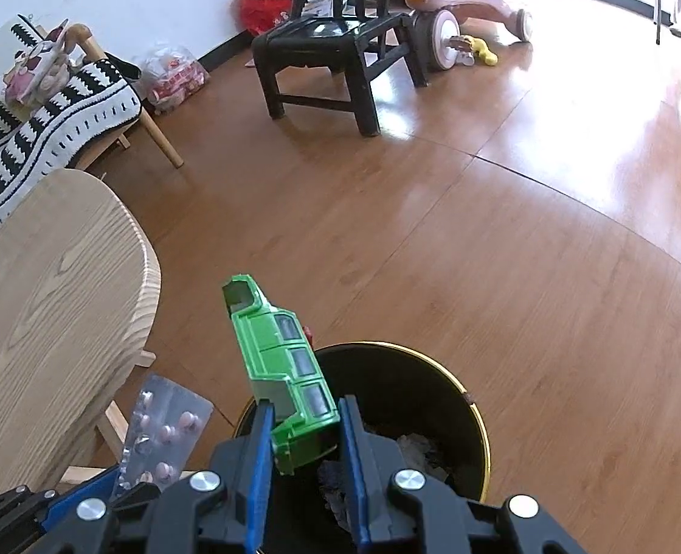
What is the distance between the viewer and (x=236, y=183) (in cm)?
101.6

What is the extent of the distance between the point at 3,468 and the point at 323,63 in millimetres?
1035

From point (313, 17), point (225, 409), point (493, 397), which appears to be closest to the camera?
point (493, 397)

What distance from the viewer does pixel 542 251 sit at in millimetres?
650

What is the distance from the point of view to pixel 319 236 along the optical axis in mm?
809

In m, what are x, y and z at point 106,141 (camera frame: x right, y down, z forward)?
(-0.673, -0.423, 0.892)

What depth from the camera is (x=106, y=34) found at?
1.232m

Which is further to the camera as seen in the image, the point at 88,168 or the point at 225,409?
the point at 88,168

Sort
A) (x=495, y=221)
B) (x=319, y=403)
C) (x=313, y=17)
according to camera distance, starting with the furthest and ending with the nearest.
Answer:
1. (x=313, y=17)
2. (x=495, y=221)
3. (x=319, y=403)

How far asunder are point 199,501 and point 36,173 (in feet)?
3.654

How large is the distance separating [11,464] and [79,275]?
0.162 meters

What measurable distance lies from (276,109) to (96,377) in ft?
3.768

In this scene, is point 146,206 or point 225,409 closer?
point 225,409

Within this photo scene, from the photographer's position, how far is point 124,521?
58mm

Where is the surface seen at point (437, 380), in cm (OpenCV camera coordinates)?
(9.2, 9.5, 33.3)

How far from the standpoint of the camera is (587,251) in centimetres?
62.3

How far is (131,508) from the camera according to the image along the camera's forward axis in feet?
0.200

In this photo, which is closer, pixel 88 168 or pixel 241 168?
pixel 241 168

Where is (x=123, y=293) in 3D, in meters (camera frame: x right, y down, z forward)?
(-0.143, 0.008, 0.217)

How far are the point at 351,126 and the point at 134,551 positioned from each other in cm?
109.8

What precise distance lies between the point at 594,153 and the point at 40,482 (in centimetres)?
114.4

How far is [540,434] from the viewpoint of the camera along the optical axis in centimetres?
47.2

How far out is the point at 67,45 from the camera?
0.774m
